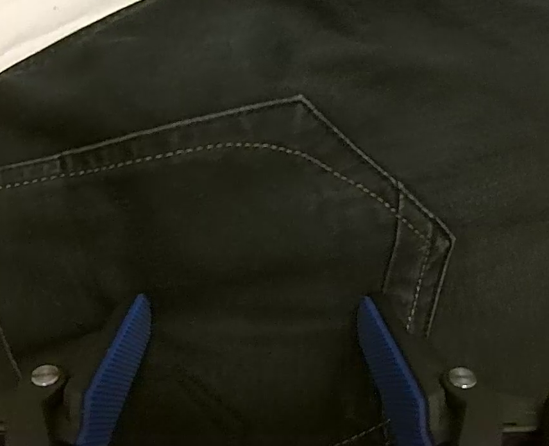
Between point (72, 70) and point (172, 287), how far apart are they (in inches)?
3.52

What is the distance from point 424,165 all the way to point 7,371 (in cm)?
16.0

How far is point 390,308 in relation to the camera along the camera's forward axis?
0.109 m

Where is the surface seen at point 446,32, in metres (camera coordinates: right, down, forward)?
(0.072, -0.076, 0.136)

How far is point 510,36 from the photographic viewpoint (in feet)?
0.450

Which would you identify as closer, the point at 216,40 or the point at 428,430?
the point at 428,430

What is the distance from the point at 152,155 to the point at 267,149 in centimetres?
3.8

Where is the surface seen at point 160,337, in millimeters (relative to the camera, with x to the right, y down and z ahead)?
(-35, 36, 115)

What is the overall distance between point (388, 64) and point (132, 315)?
12.2 centimetres

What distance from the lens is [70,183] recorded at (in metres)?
0.120

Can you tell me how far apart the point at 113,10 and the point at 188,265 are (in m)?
0.119

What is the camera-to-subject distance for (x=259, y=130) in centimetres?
12.7

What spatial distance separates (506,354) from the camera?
4.53 inches

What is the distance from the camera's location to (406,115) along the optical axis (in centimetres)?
12.9

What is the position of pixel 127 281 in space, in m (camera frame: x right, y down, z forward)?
(-0.046, 0.019, 0.117)

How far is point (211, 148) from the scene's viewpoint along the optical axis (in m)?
0.125

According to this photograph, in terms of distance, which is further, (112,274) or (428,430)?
(112,274)

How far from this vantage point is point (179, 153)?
12.4 cm

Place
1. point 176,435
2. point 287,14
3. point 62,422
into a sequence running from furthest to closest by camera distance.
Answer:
point 287,14, point 176,435, point 62,422

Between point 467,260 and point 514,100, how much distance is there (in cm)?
7.1

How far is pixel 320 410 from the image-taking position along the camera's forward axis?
0.111 metres

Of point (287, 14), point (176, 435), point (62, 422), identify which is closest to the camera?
point (62, 422)

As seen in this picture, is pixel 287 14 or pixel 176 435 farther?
pixel 287 14
